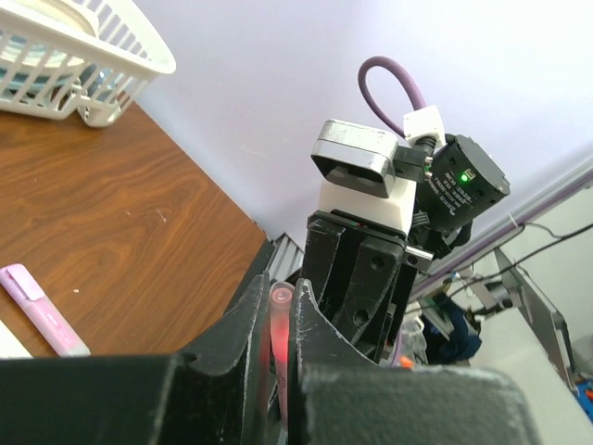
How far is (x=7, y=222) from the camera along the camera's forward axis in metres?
0.386

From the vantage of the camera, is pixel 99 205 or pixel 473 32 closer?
pixel 99 205

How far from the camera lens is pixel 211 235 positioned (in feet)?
2.164

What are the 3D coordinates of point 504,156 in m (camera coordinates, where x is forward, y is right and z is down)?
(0.730, 0.412, -0.141)

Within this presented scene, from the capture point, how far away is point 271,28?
71.6 centimetres

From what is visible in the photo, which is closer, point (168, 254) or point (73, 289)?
point (73, 289)

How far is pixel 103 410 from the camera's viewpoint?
36 mm

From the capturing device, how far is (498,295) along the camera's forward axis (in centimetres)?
88.1

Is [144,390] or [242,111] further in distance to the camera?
[242,111]

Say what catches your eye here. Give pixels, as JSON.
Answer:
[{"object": "translucent reddish pink cap", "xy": [281, 320]}]

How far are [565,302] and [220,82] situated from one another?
250.6 centimetres

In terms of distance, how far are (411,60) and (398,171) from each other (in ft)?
1.967

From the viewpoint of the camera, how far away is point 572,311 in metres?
2.281

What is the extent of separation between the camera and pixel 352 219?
225 millimetres

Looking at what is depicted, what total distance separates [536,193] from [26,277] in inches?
34.00

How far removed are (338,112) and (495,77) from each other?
0.998 feet

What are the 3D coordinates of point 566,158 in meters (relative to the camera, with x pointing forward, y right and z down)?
(0.713, 0.528, -0.133)

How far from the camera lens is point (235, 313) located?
107 millimetres
